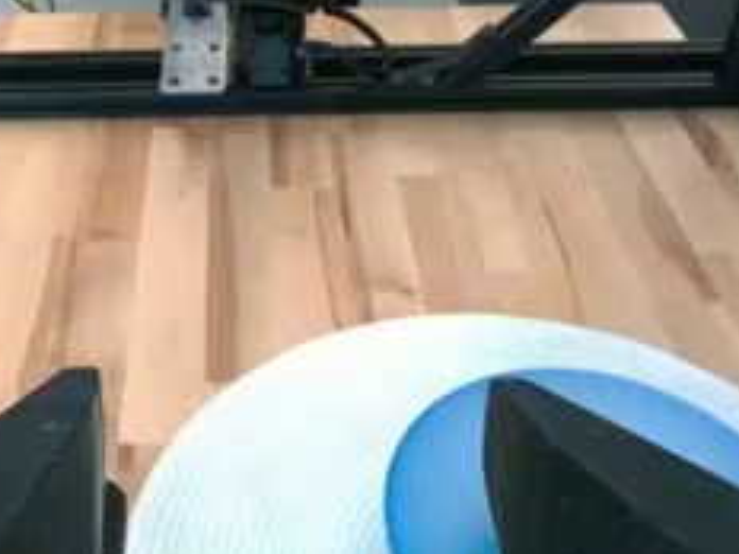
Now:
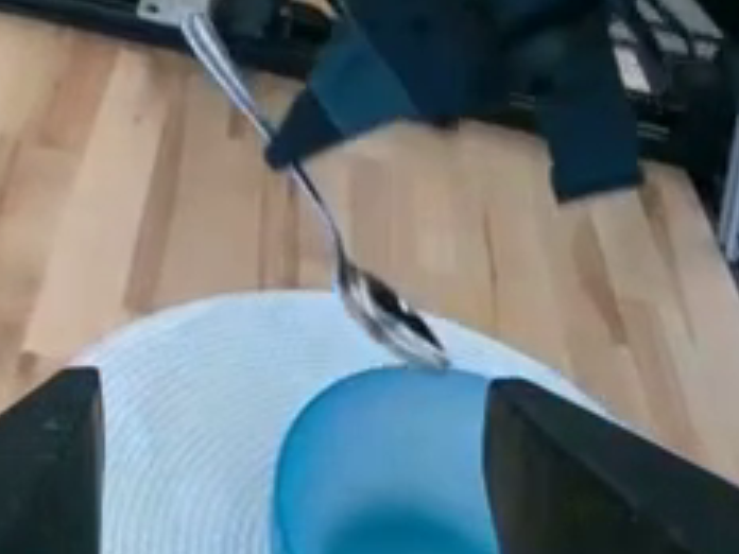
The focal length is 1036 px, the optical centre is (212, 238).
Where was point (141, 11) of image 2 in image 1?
[164, 86]
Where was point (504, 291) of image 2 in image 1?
[582, 275]
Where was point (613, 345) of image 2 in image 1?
[705, 303]
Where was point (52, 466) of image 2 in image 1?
on the gripper
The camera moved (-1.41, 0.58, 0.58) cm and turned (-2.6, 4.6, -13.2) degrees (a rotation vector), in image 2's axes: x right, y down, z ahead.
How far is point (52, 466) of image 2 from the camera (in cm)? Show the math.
Match in image 1: it moves with the camera, so can't triangulate
Depth by eye ~ 8.1 cm
